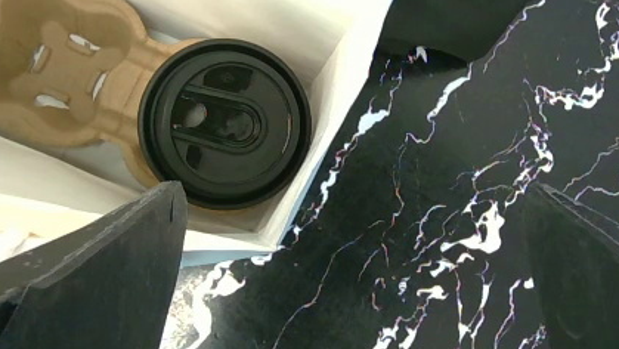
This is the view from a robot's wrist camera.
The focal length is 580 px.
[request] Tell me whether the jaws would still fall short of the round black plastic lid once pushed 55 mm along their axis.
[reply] yes
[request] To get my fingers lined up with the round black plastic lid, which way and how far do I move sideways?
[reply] 67 mm to the left
